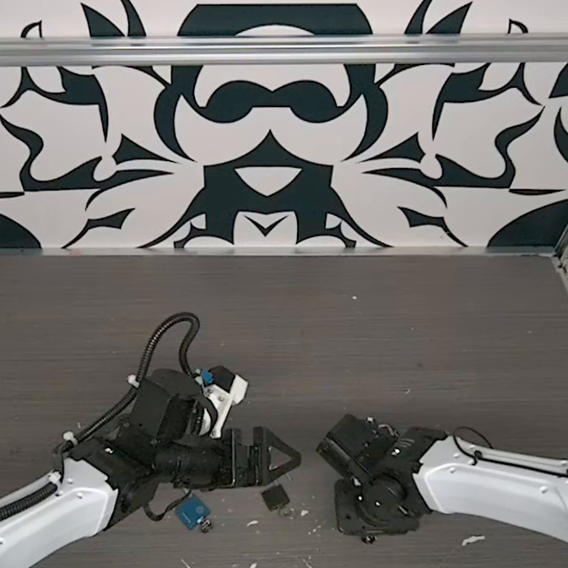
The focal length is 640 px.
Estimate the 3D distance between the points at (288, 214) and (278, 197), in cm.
5.6
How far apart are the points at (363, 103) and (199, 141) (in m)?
0.280
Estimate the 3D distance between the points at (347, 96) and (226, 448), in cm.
63.0
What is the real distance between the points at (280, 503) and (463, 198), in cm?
67.8
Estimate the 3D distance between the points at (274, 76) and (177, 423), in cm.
60.5
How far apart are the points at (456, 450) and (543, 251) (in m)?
0.820
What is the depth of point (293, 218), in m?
1.234
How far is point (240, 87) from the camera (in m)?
1.022
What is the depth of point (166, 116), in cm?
105.6
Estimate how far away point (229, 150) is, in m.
1.116
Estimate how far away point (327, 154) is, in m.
1.124
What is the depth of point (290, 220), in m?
1.233
